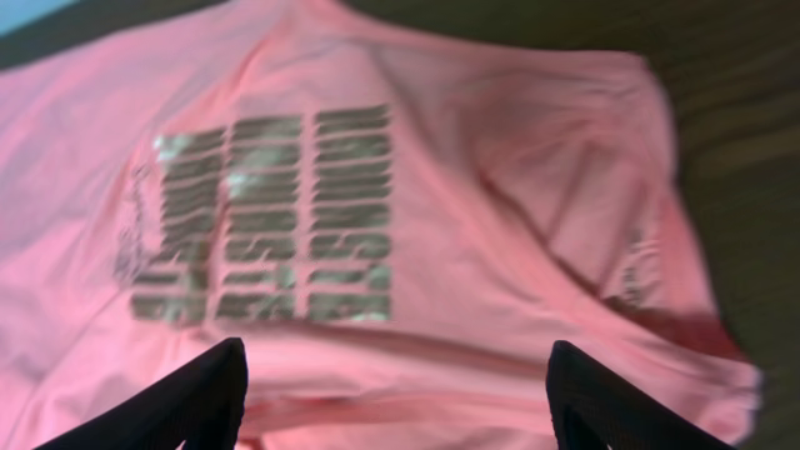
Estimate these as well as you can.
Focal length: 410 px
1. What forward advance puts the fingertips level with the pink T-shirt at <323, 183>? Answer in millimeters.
225 mm ahead.
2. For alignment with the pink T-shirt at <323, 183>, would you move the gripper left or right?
left
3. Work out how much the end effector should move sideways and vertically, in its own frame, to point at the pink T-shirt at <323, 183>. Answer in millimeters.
Shift 58 mm to the left and 31 mm down.
